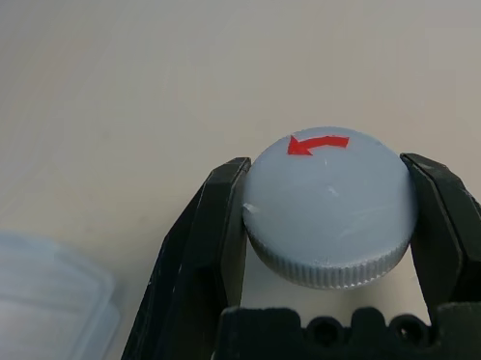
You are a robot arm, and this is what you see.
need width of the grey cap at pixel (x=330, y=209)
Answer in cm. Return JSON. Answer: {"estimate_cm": 4.9}
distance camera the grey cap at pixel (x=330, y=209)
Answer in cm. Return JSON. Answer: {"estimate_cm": 10.3}
